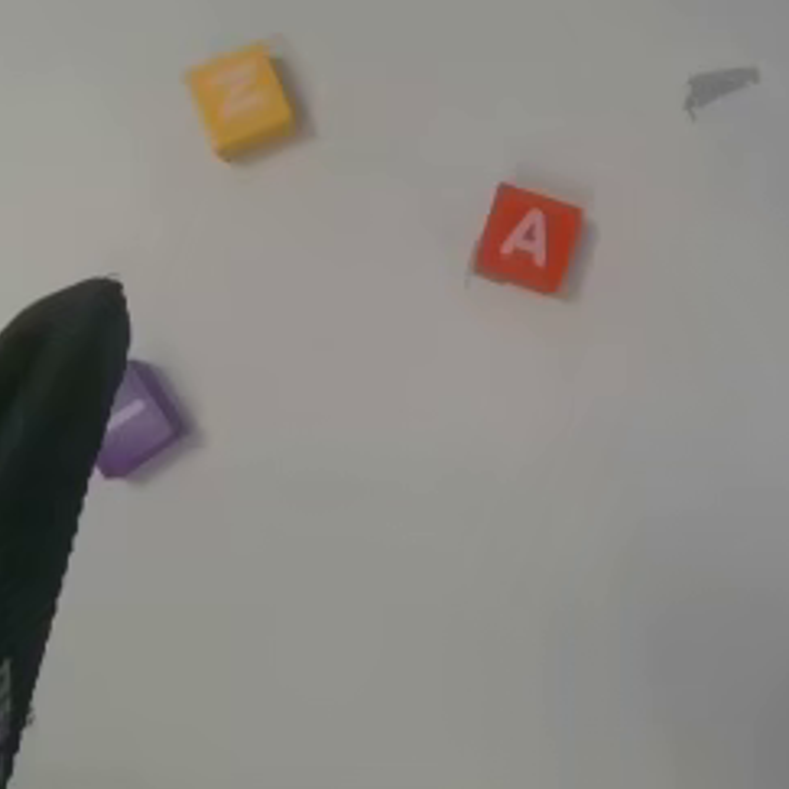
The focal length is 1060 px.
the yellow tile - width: 29 mm
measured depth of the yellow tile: 354 mm
